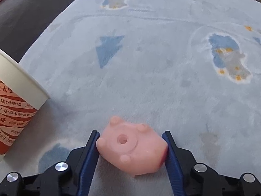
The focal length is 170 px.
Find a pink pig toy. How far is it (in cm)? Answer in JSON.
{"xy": [131, 151], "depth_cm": 9.8}
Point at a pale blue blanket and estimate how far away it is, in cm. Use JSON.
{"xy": [186, 51], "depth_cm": 18.4}
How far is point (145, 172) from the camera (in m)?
0.097
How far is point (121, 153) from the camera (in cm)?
9.8
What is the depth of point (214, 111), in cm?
13.9
